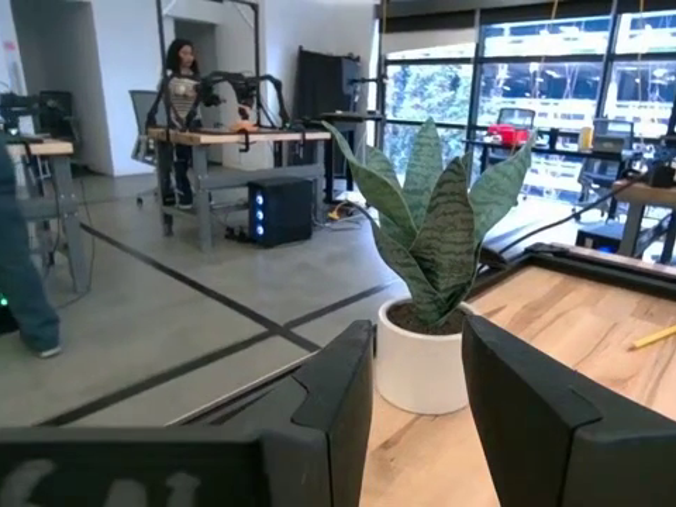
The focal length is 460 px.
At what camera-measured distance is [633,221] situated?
1.865 m

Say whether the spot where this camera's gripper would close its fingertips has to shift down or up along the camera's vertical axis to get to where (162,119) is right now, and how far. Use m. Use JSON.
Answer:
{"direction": "up", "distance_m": 1.053}

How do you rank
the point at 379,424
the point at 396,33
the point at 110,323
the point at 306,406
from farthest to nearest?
the point at 396,33, the point at 110,323, the point at 379,424, the point at 306,406

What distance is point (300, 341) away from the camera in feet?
7.458

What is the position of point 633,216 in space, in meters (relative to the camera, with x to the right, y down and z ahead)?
(1.272, -0.161, 1.864)

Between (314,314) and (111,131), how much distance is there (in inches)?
152.15

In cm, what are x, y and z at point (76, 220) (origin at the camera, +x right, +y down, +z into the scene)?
(-145.3, -18.4, 265.9)

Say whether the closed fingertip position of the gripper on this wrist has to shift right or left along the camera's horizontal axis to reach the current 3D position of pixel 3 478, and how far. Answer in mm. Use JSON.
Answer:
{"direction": "left", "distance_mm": 46}

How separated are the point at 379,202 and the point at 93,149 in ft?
19.155

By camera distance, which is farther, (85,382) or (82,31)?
(82,31)

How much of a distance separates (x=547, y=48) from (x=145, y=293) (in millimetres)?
4084

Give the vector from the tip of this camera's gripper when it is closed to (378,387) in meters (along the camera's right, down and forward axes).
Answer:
(0.019, 0.106, 0.316)

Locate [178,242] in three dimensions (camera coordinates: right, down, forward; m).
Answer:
(-1.268, -0.083, 3.756)

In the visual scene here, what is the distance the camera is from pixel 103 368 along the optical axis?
205.1cm

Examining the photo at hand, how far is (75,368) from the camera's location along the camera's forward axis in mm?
2057

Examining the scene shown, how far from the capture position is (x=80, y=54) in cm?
508.5

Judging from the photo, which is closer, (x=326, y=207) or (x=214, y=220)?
(x=214, y=220)

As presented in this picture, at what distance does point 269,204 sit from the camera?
3.519 meters

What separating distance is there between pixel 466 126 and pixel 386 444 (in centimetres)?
474.5

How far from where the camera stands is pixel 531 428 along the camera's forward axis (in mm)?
68

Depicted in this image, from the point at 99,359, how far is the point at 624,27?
4703 mm

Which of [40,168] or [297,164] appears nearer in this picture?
[40,168]

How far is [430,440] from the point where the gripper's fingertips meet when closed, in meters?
0.292

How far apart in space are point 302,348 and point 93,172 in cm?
473.5

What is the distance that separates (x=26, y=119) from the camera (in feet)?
8.773

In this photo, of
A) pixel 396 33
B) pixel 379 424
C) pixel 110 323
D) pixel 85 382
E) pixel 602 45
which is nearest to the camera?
pixel 379 424

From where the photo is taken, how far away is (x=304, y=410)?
0.208ft
